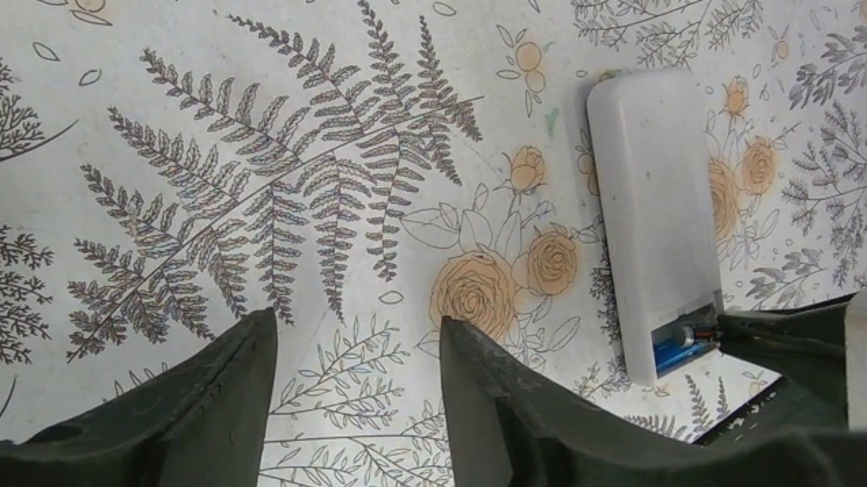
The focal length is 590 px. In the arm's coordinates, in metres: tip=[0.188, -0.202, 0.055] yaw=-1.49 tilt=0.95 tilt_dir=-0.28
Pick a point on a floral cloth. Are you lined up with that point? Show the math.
Floral cloth: at (150, 129)
Where the gripper would land if lowered vertically: (296, 314)
Offset right in the picture ~ -0.046 m
Offset up in the picture ~ 0.056 m
Picture right, in the arm's axes = (cos(yaw), sin(yaw)) = (cos(-1.49), sin(-1.49)) = (0.081, -0.997)
Picture up, in the arm's axes = (-sin(yaw), cos(yaw)) = (0.997, 0.081)
Move = offset right * picture right + offset up * picture up = -0.046 * (0.081, -0.997) + 0.056 * (0.997, 0.081) = (0.052, 0.050) m
Goal = tip + move = (0.188, -0.202) + (0.052, 0.050) = (0.240, -0.152) m
Distance to move = sqrt(0.052**2 + 0.050**2) = 0.072 m
Lined up (within 0.02 m)? 0.072 >= 0.02, so no
